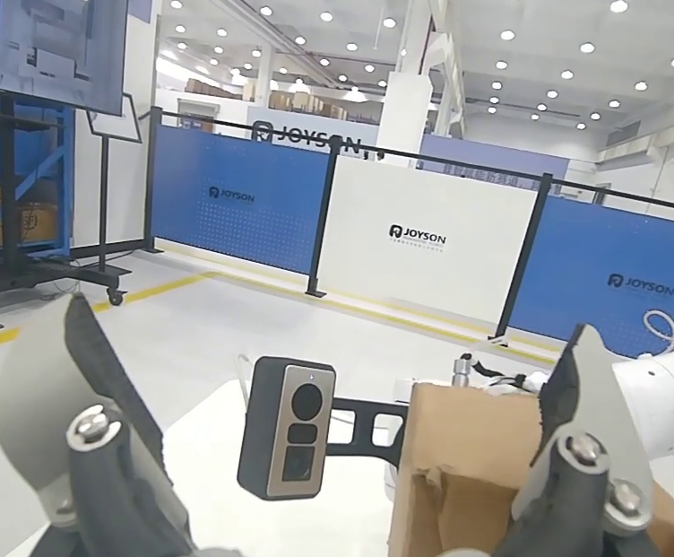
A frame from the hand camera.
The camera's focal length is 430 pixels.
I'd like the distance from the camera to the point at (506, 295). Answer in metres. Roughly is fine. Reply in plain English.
2.8 metres or so.
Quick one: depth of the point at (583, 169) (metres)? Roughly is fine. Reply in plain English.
6.5 metres.
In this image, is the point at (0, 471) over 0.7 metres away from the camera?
yes
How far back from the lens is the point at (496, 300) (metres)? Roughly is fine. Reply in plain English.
Somewhere near 2.9 metres.
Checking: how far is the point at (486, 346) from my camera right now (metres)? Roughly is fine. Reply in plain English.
Roughly 2.9 metres.
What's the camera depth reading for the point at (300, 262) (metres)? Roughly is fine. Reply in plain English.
Roughly 3.3 metres from the viewpoint.
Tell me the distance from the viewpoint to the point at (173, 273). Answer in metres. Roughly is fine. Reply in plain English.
The depth is 3.2 metres.
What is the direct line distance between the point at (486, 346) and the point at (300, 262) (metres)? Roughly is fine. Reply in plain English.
Close to 1.5 metres.
